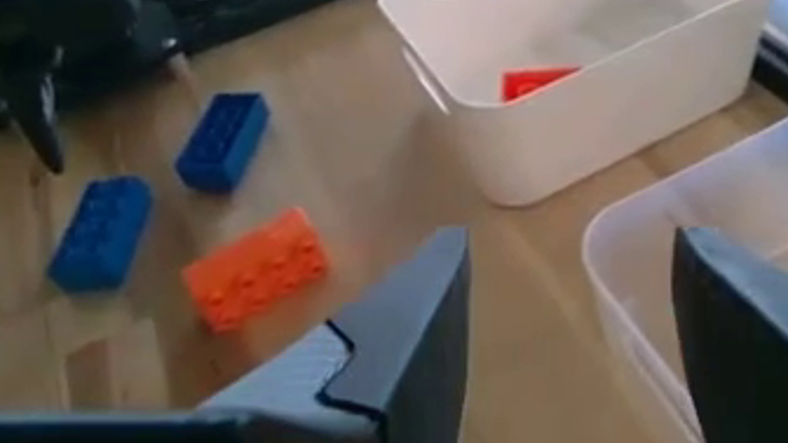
[request] Relative to the gripper in the camera image, which side does the orange block near <249, 273> leave unoccupied, right or left?
[reply] right
[request] If the image were mistakenly rotated a full 360 degrees, which side of centre would the orange block near <249, 273> land on, right or left?
[reply] left
